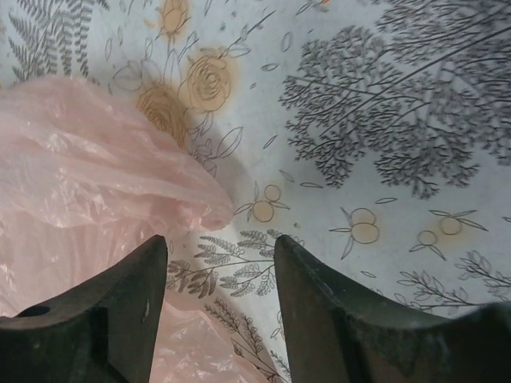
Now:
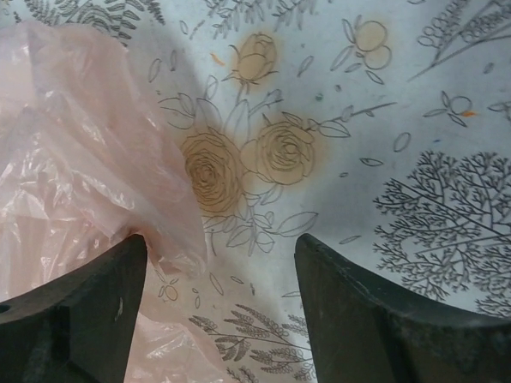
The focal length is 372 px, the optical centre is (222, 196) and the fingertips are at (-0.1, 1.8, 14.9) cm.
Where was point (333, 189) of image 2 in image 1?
[249, 101]
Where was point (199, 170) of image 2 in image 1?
[152, 122]
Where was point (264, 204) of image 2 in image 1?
[203, 134]
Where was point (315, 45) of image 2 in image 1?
out of view
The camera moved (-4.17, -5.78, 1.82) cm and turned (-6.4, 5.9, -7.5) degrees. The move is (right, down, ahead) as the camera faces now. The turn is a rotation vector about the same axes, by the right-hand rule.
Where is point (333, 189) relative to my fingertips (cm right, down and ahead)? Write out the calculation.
Match in image 1: (249, 101)
Lens distortion: small
Without the rotation = (249, 101) rotated by (6.4, -5.9, 7.5) degrees = (226, 58)
Disparity in y = 58 - 189 = -131 px
Pixels from centre = 58 - 196 = -138 px
Depth = (focal length × move down - pixels from centre × move ahead) / disparity = (372 × (-5.78) - (-138) × 1.82) / (-131) = (-2150.16 - (-251.16)) / (-131) = -1899 / (-131) = 14.5 cm
Right of the camera = (x - centre x) × depth / focal length = (333 - 222) × 14.5 / 372 = 4.3 cm
Down from the camera = (y - centre y) × depth / focal length = (189 - 196) × 14.5 / 372 = -0.3 cm
From the fingertips = (right, down, depth) - fingertips = (4.3, -0.3, 14.5) - (-0.1, 1.8, 14.9) = (4.4, -2.1, -0.4) cm
Would closing now pinch that exact spot? maybe
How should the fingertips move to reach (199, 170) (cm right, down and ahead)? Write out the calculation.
Match in image 1: (152, 122)
Lens distortion: small
Without the rotation = (152, 122) rotated by (6.4, -5.9, 7.5) degrees = (122, 64)
Disparity in y = 64 - 170 = -106 px
Pixels from centre = 64 - 196 = -132 px
Depth = (focal length × move down - pixels from centre × move ahead) / disparity = (372 × (-5.78) - (-132) × 1.82) / (-106) = (-2150.16 - (-240.24)) / (-106) = -1909.92 / (-106) = 18.0 cm
Right of the camera = (x - centre x) × depth / focal length = (199 - 222) × 18.0 / 372 = -1.1 cm
Down from the camera = (y - centre y) × depth / focal length = (170 - 196) × 18.0 / 372 = -1.3 cm
From the fingertips = (right, down, depth) - fingertips = (-1.1, -1.3, 18.0) - (-0.1, 1.8, 14.9) = (-1.0, -3.1, 3.1) cm
Would closing now pinch that exact spot? no
